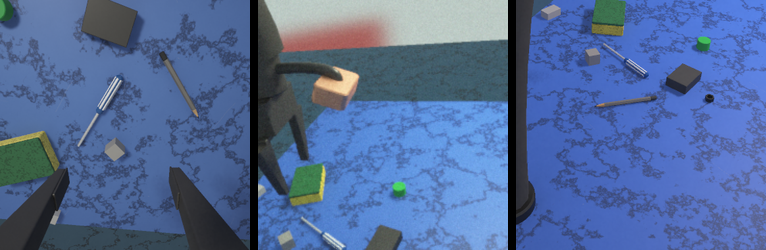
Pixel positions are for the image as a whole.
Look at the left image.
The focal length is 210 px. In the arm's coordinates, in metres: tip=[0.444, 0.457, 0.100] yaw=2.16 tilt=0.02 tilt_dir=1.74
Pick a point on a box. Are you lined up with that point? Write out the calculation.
Box: at (108, 21)
Spot straight below the gripper: (122, 102)
Offset right in the picture ≈ -0.014 m
Offset up in the picture ≈ 0.115 m
Picture right, in the arm's axes = (cos(yaw), sin(yaw)) = (cos(2.16), sin(2.16)) = (-0.556, 0.831)
Picture up, in the arm's axes = (-sin(yaw), cos(yaw)) = (-0.831, -0.556)
Move = offset right × picture right + offset up × picture up = -0.014 × (-0.556, 0.831) + 0.115 × (-0.831, -0.556) = (-0.088, -0.076) m
Target = tip + move = (0.444, 0.457) + (-0.088, -0.076) = (0.356, 0.381) m
Length of the move = √((-0.088)² + (-0.076)²) = 0.116 m
Lined up (within 0.02 m)? 0.116 ≥ 0.02, so no
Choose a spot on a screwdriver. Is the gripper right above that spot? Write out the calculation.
Screwdriver: at (105, 102)
Spot straight below the gripper: (122, 102)
Offset right in the picture ≈ -0.027 m
Offset up in the picture ≈ 0.003 m
Picture right, in the arm's axes = (cos(yaw), sin(yaw)) = (cos(2.16), sin(2.16)) = (-0.556, 0.831)
Picture up, in the arm's axes = (-sin(yaw), cos(yaw)) = (-0.831, -0.556)
Move = offset right × picture right + offset up × picture up = -0.027 × (-0.556, 0.831) + 0.003 × (-0.831, -0.556) = (0.013, -0.024) m
Target = tip + move = (0.444, 0.457) + (0.013, -0.024) = (0.457, 0.433) m
Length of the move = √(0.013² + (-0.024)²) = 0.027 m
Lined up (within 0.02 m)? 0.027 ≥ 0.02, so no
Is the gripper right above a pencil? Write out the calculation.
Pencil: at (178, 82)
Spot straight below the gripper: (122, 102)
Offset right in the picture ≈ 0.087 m
Offset up in the picture ≈ 0.031 m
Picture right, in the arm's axes = (cos(yaw), sin(yaw)) = (cos(2.16), sin(2.16)) = (-0.556, 0.831)
Picture up, in the arm's axes = (-sin(yaw), cos(yaw)) = (-0.831, -0.556)
Move = offset right × picture right + offset up × picture up = 0.087 × (-0.556, 0.831) + 0.031 × (-0.831, -0.556) = (-0.074, 0.055) m
Target = tip + move = (0.444, 0.457) + (-0.074, 0.055) = (0.370, 0.512) m
Length of the move = √((-0.074)² + 0.055²) = 0.092 m
Lined up (within 0.02 m)? 0.092 ≥ 0.02, so no
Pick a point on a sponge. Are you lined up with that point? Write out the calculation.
Sponge: at (18, 159)
Spot straight below the gripper: (122, 102)
Offset right in the picture ≈ -0.170 m
Offset up in the picture ≈ -0.085 m
Picture right, in the arm's axes = (cos(yaw), sin(yaw)) = (cos(2.16), sin(2.16)) = (-0.556, 0.831)
Picture up, in the arm's axes = (-sin(yaw), cos(yaw)) = (-0.831, -0.556)
Move = offset right × picture right + offset up × picture up = -0.170 × (-0.556, 0.831) + (-0.085) × (-0.831, -0.556) = (0.165, -0.094) m
Target = tip + move = (0.444, 0.457) + (0.165, -0.094) = (0.609, 0.363) m
Length of the move = √(0.165² + (-0.094)²) = 0.190 m
Lined up (within 0.02 m)? 0.190 ≥ 0.02, so no
